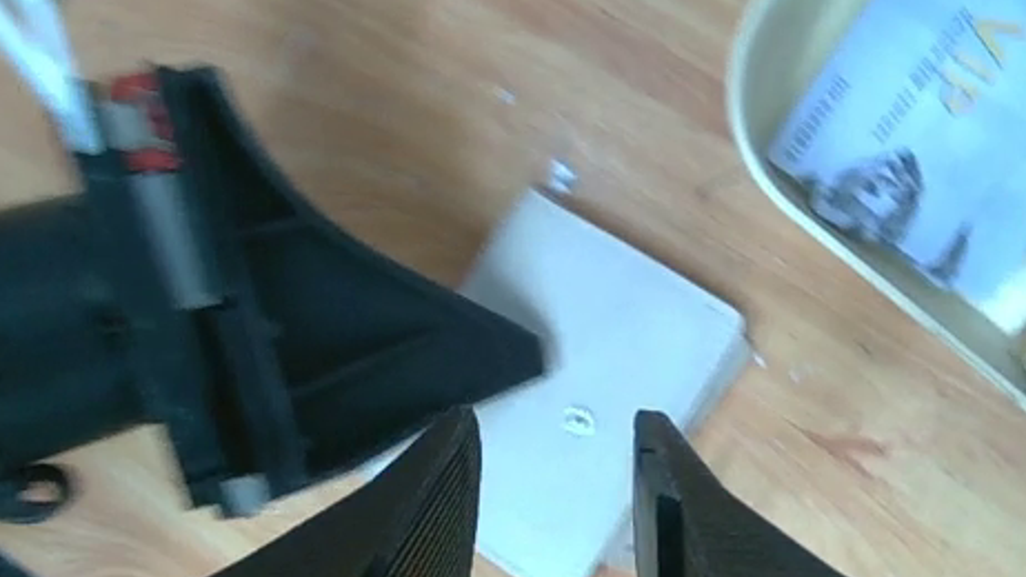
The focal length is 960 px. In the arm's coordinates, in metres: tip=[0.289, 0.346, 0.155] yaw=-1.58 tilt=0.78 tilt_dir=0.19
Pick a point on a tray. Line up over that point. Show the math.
Tray: pixel (767, 29)
Where the gripper would land: (663, 331)
Error right in the picture: about 0.028 m
Error up in the picture: about 0.077 m
Picture right, in the arm's axes = (cos(yaw), sin(yaw)) = (cos(-1.58), sin(-1.58)) = (-0.009, -1.000)
Picture up, in the arm's axes = (-sin(yaw), cos(yaw)) = (1.000, -0.009)
Move = error right * picture right + error up * picture up = 0.028 * (-0.009, -1.000) + 0.077 * (1.000, -0.009) = (0.077, -0.029) m
Goal = tip + move = (0.289, 0.346) + (0.077, -0.029) = (0.366, 0.317) m
Length of the move = sqrt(0.077^2 + (-0.029)^2) = 0.082 m
Lined up before the move (within 0.02 m)? 0.082 >= 0.02, so no
